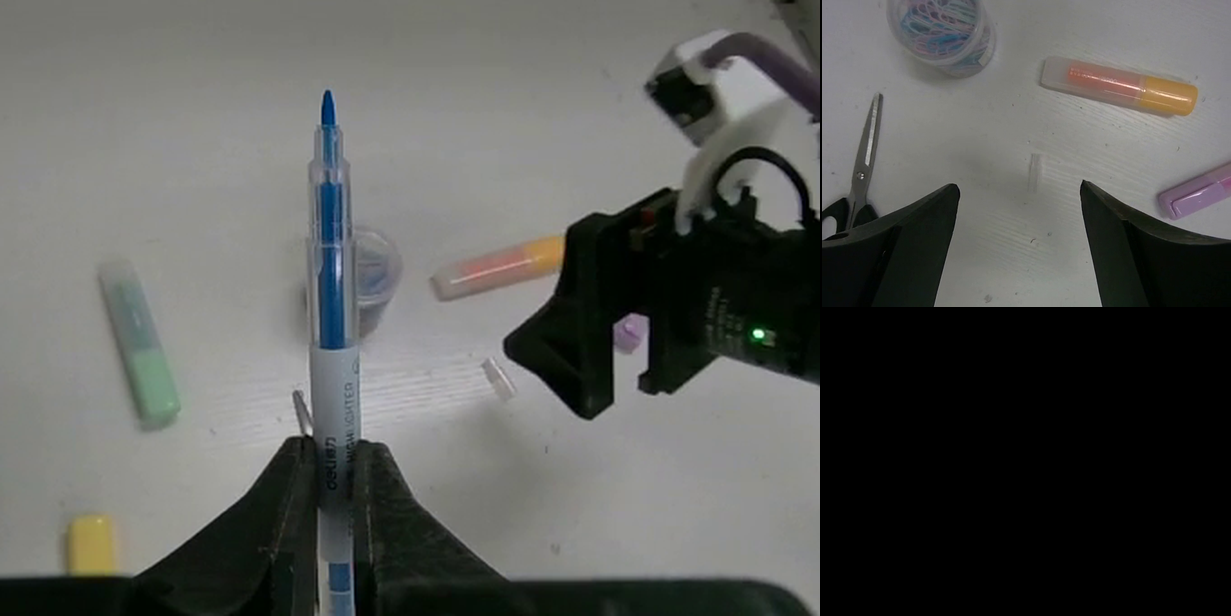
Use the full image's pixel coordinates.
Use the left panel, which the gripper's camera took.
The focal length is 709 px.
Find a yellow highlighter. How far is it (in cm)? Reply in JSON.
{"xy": [91, 542], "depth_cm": 39.6}
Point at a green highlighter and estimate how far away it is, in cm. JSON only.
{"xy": [140, 341], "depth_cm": 45.1}
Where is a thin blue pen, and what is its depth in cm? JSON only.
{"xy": [325, 320], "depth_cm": 13.3}
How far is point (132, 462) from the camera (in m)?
0.434
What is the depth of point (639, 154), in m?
0.637
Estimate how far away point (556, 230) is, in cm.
58.0
